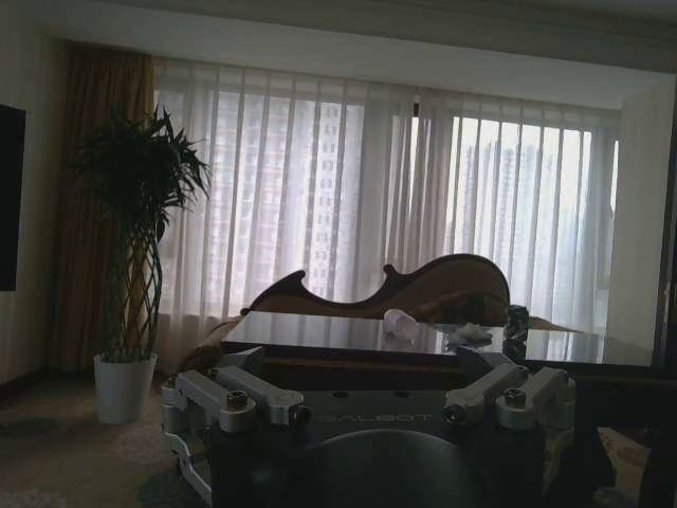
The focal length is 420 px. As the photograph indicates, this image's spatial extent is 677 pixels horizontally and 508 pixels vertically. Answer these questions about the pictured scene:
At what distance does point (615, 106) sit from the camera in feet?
10.113

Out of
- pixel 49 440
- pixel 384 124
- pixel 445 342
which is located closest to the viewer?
pixel 445 342

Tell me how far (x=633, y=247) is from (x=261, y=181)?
8.421ft

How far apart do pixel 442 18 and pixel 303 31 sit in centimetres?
77.7

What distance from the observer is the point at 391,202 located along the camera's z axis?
3.214 metres

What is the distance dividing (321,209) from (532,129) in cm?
182.0

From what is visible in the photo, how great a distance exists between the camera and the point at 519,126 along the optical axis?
3.313 meters

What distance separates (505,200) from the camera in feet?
10.885

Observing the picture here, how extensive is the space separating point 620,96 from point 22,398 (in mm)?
4352

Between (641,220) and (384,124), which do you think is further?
(384,124)

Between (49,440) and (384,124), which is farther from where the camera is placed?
(384,124)

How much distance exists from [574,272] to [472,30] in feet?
6.875

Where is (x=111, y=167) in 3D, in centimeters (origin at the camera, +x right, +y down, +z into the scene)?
(-122.1, -48.6, 221.6)

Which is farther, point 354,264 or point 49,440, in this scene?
point 354,264

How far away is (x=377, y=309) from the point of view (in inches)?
100.05

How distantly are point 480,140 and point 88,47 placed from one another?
2.923m

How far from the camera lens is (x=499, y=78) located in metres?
2.755

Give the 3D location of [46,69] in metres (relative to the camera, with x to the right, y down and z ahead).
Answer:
(-1.834, -1.181, 2.583)

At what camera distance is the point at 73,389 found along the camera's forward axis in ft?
8.827

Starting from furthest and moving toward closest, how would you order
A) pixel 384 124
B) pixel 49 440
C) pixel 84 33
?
pixel 384 124 > pixel 84 33 > pixel 49 440

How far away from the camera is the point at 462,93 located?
3.274 meters

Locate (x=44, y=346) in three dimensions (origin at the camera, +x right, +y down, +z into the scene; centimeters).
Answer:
(-203.7, 60.7, 285.4)

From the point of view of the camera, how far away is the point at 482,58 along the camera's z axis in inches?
96.09
